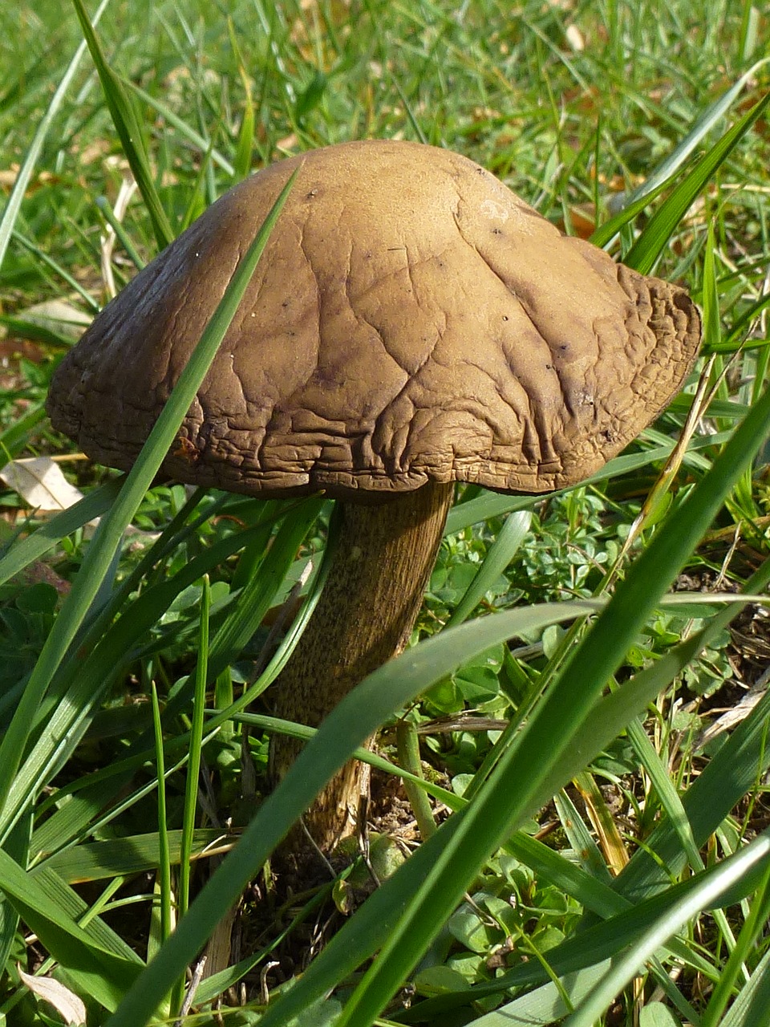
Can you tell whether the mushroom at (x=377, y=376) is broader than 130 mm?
No

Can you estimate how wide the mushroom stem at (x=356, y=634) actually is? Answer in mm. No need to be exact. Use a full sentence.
The real-world width of the mushroom stem at (x=356, y=634) is close to 15 mm.

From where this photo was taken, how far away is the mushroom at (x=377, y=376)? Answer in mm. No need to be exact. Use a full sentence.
From the viewpoint of this photo, the mushroom at (x=377, y=376) is 197 mm away.

